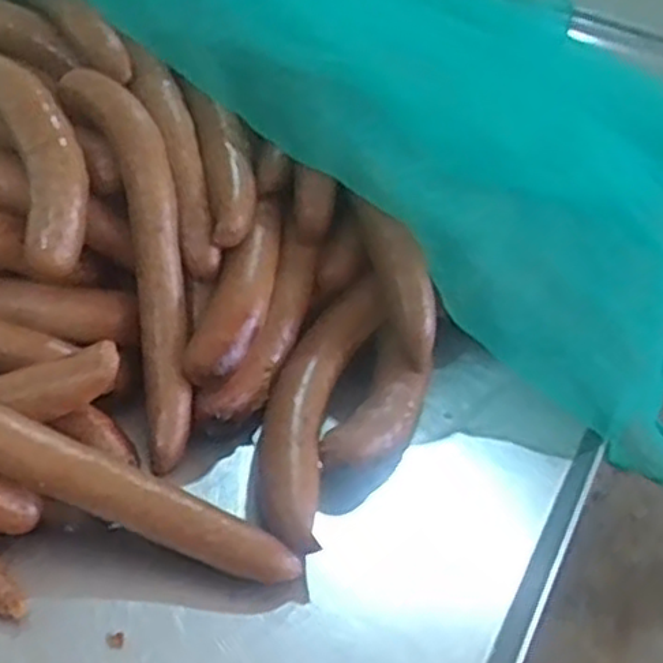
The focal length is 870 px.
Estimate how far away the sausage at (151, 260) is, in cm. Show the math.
Opposite edges: (86, 67), (181, 456)
True size: about 28.0 cm
Size in the image = sqrt((181 - 86)^2 + (456 - 67)^2) = 400 px
Distance from the camera = focal length * true size / size in the image = 870 * 28.0 / 400 = 60.9 cm
